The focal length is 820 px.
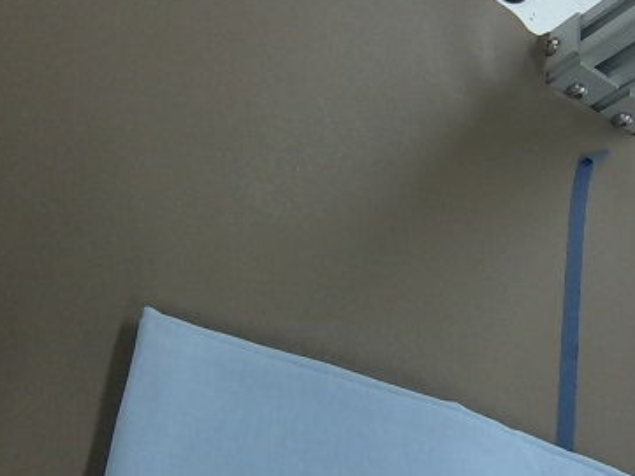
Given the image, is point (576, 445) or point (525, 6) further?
point (525, 6)

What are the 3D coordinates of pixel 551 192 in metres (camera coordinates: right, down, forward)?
(0.111, -0.022, 0.387)

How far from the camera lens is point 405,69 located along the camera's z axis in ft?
1.198

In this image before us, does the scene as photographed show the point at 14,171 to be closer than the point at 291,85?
Yes

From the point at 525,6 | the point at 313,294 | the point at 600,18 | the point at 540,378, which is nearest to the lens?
the point at 313,294

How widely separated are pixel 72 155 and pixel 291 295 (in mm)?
89

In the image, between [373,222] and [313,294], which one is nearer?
[313,294]

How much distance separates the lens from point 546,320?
1.172ft

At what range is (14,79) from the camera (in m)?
0.271

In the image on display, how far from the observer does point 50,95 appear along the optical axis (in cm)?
27.6

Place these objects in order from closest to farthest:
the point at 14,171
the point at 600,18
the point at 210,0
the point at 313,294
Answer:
the point at 14,171, the point at 313,294, the point at 210,0, the point at 600,18

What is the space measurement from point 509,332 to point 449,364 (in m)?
0.037

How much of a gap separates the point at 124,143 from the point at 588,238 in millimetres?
225

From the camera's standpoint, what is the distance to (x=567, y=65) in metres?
0.395

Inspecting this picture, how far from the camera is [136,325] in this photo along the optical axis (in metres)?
0.265

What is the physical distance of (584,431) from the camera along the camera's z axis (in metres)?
0.347

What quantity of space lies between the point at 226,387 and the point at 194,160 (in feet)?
0.269

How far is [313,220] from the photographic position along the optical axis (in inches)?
12.32

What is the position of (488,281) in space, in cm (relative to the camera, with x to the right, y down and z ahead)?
(7.3, 1.9, 34.7)

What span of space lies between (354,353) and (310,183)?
0.223 feet

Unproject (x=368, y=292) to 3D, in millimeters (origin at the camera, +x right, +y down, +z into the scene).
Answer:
(20, 21, 314)

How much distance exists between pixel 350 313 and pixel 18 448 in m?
0.125

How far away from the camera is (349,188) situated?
1.071 feet
